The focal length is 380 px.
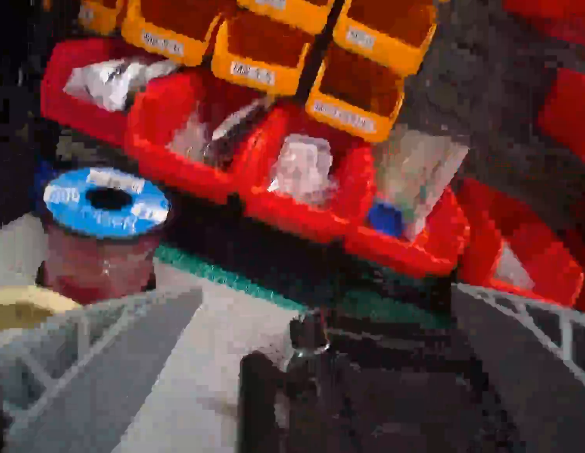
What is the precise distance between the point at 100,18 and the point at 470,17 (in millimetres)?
405

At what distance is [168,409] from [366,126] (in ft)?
0.978

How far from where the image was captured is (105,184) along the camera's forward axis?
0.897 ft

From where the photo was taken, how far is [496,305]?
0.293 ft

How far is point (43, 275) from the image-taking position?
268 mm

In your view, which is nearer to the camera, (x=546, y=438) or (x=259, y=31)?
(x=546, y=438)

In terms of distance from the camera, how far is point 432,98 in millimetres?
431

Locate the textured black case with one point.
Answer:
[395,446]

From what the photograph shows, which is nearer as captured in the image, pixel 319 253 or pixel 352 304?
pixel 352 304

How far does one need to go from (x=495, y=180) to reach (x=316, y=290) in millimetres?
286

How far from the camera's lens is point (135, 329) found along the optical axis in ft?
0.282

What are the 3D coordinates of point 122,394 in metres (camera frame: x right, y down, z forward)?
(-0.036, 0.036, 0.081)

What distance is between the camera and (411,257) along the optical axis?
333mm

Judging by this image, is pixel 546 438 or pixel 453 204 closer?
pixel 546 438

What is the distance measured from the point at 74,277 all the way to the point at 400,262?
257mm

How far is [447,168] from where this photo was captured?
1.129 ft

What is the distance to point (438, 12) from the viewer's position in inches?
14.87

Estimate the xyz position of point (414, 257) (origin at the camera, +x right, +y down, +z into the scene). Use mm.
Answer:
(109, 30, 333)
